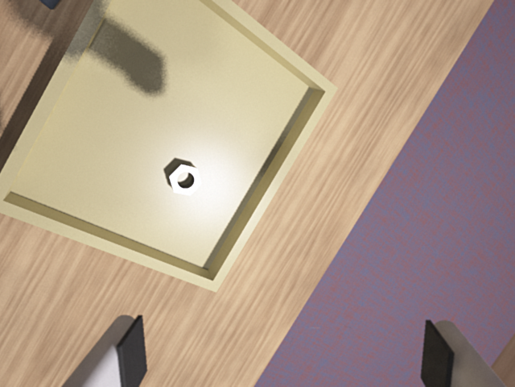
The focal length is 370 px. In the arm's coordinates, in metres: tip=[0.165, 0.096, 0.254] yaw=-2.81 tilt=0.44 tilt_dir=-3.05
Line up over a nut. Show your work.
Nut: pixel (187, 187)
Going straight down, the gripper lands at: (183, 193)
Error right in the picture ≈ 0.003 m
Error up in the picture ≈ 0.003 m
Picture right, in the arm's axes = (cos(yaw), sin(yaw)) = (cos(-2.81), sin(-2.81)) = (-0.946, -0.326)
Picture up, in the arm's axes = (-sin(yaw), cos(yaw)) = (0.326, -0.946)
Move = error right · picture right + error up · picture up = 0.003 · (-0.946, -0.326) + 0.003 · (0.326, -0.946) = (-0.002, -0.004) m
Target = tip + move = (0.165, 0.096) + (-0.002, -0.004) = (0.163, 0.092) m
Length of the move = √((-0.002)² + (-0.004)²) = 0.004 m
Already lined up (within 0.02 m)? 0.004 < 0.02, so yes
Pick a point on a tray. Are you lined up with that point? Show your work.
Tray: pixel (157, 120)
Going straight down, the gripper lands at: (183, 193)
Error right in the picture ≈ -0.011 m
Error up in the picture ≈ 0.049 m
Picture right, in the arm's axes = (cos(yaw), sin(yaw)) = (cos(-2.81), sin(-2.81)) = (-0.946, -0.326)
Picture up, in the arm's axes = (-sin(yaw), cos(yaw)) = (0.326, -0.946)
Move = error right · picture right + error up · picture up = -0.011 · (-0.946, -0.326) + 0.049 · (0.326, -0.946) = (0.026, -0.043) m
Target = tip + move = (0.165, 0.096) + (0.026, -0.043) = (0.191, 0.053) m
Length of the move = √(0.026² + (-0.043)²) = 0.050 m
Lined up (within 0.02 m)? 0.050 ≥ 0.02, so no
